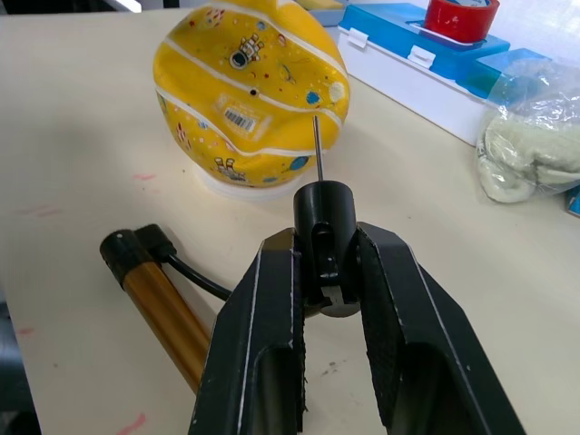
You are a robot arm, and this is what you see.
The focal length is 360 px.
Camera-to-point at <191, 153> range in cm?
roughly 30.2 centimetres
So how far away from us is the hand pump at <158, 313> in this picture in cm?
roughly 22.1 centimetres
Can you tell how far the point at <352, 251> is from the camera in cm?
roughly 9.0 centimetres
